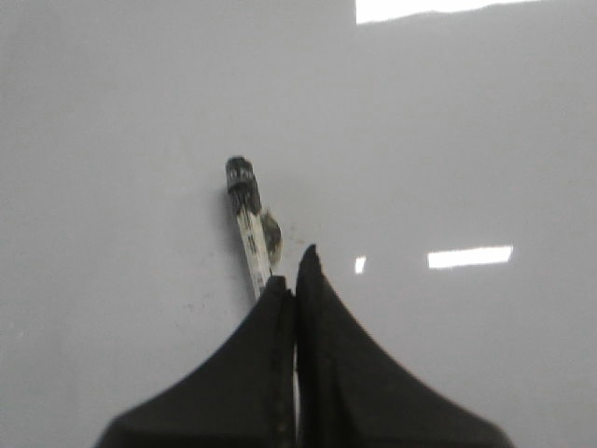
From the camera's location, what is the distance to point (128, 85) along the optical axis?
367 mm

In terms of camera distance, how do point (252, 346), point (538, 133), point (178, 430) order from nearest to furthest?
point (178, 430) → point (252, 346) → point (538, 133)

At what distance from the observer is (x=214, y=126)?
359 mm

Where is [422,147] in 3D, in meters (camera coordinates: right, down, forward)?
(0.094, -0.043, 0.351)

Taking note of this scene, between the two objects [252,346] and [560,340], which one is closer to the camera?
[252,346]

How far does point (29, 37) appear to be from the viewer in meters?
0.377

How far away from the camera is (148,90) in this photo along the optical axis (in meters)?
0.366

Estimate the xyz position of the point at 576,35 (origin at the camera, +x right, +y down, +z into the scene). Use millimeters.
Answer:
(218, -132, 362)

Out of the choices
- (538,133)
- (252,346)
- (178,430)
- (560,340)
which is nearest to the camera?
(178,430)

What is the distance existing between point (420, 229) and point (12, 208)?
30.9 centimetres

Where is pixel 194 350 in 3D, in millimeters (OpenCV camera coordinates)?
(-75, 105, 329)

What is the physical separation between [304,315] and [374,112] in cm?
27.0

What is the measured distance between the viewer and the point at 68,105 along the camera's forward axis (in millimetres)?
365

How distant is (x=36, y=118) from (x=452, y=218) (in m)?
0.331

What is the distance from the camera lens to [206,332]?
331mm

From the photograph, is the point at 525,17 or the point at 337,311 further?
the point at 525,17

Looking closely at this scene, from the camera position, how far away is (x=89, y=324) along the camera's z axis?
0.335 m

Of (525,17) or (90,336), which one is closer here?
(90,336)

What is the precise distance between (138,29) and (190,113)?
0.085 metres

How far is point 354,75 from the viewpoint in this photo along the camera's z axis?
36.3 centimetres

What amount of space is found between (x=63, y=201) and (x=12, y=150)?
0.059 m

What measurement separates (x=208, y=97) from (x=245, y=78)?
0.109ft

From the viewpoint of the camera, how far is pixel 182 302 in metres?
0.336
